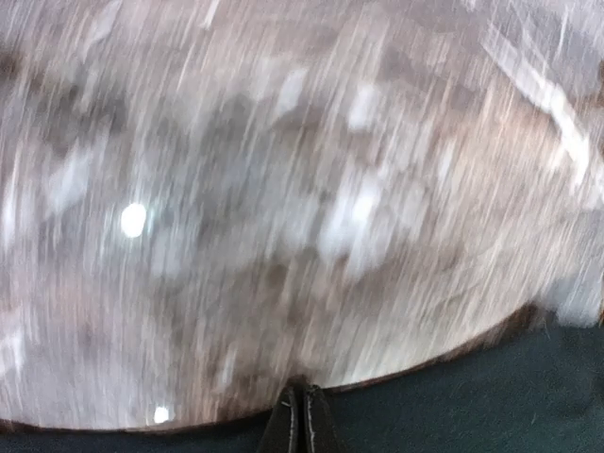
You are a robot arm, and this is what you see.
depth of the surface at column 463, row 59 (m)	0.10
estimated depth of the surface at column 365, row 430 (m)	0.09
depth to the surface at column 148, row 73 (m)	0.09
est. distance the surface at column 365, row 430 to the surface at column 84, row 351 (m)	0.10
